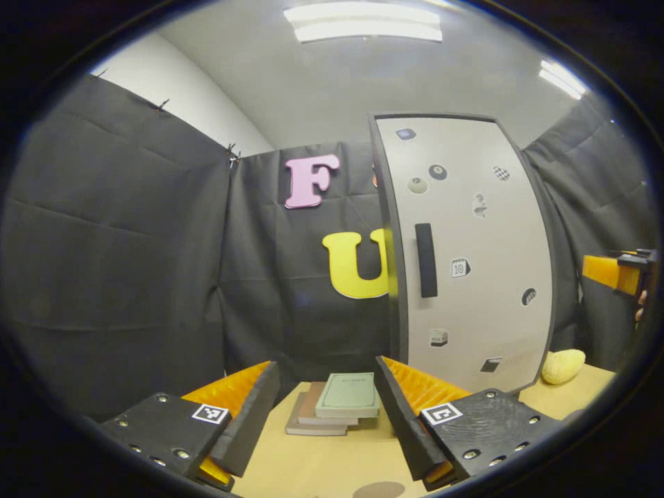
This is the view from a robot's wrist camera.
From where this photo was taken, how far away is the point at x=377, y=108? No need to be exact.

About 193 centimetres.

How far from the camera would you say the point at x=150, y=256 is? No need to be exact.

About 60 centimetres.

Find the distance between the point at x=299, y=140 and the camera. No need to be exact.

About 254 centimetres.

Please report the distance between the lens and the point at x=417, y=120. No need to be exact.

About 48 centimetres.

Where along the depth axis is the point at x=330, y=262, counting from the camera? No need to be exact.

About 92 centimetres.

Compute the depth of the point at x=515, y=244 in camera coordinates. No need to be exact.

About 37 centimetres.

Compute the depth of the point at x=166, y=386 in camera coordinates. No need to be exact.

About 47 centimetres.

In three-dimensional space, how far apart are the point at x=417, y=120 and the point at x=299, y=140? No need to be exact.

About 247 centimetres.

